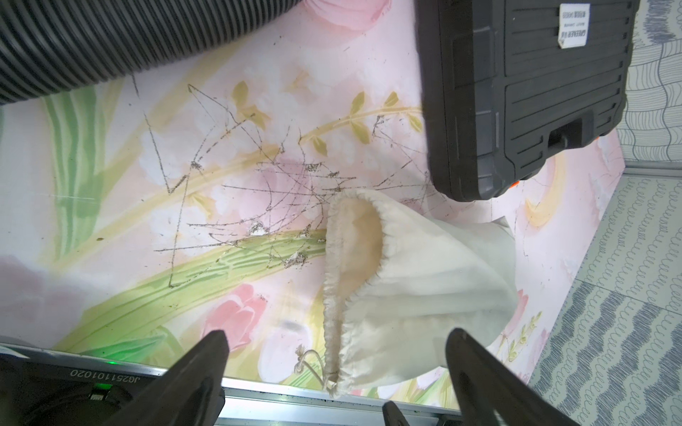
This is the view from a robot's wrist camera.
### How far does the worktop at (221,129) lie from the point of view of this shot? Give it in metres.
0.197 m

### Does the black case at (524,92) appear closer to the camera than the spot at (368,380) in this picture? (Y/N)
N

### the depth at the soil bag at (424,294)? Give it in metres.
0.197 m

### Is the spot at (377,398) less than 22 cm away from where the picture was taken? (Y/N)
N

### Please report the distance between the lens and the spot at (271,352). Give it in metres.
0.256 m

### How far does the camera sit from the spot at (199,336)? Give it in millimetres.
219 mm

